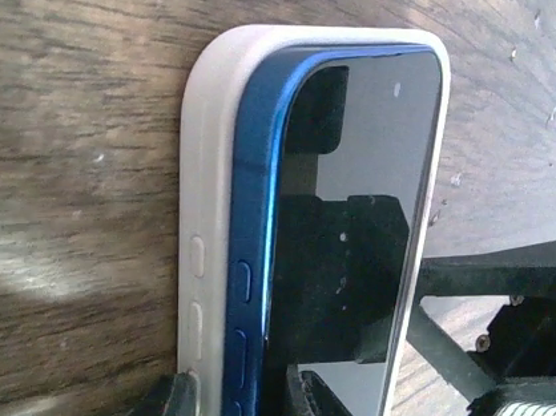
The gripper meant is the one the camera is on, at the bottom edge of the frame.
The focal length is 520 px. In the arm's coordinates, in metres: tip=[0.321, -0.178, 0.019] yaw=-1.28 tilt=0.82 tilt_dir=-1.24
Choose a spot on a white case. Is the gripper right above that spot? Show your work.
White case: at (226, 63)
Where the gripper would land: (237, 404)
Error right in the picture ~ 0.004 m
Error up in the picture ~ 0.059 m
Picture right, in the arm's axes = (cos(yaw), sin(yaw)) = (cos(-1.28), sin(-1.28)) = (0.287, -0.958)
Picture up, in the arm's axes = (-sin(yaw), cos(yaw)) = (0.958, 0.287)
Move = error right * picture right + error up * picture up = 0.004 * (0.287, -0.958) + 0.059 * (0.958, 0.287) = (0.058, 0.013) m
Goal = tip + move = (0.321, -0.178) + (0.058, 0.013) = (0.379, -0.165) m
Length of the move = sqrt(0.058**2 + 0.013**2) = 0.059 m
Lined up (within 0.02 m)? 0.059 >= 0.02, so no
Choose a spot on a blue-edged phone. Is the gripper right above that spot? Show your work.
Blue-edged phone: at (339, 122)
Where the gripper would land: (237, 404)
Error right in the picture ~ 0.020 m
Error up in the picture ~ 0.049 m
Picture right, in the arm's axes = (cos(yaw), sin(yaw)) = (cos(-1.28), sin(-1.28)) = (0.287, -0.958)
Picture up, in the arm's axes = (-sin(yaw), cos(yaw)) = (0.958, 0.287)
Move = error right * picture right + error up * picture up = 0.020 * (0.287, -0.958) + 0.049 * (0.958, 0.287) = (0.053, -0.005) m
Goal = tip + move = (0.321, -0.178) + (0.053, -0.005) = (0.374, -0.183) m
Length of the move = sqrt(0.053**2 + (-0.005)**2) = 0.053 m
Lined up (within 0.02 m)? 0.053 >= 0.02, so no
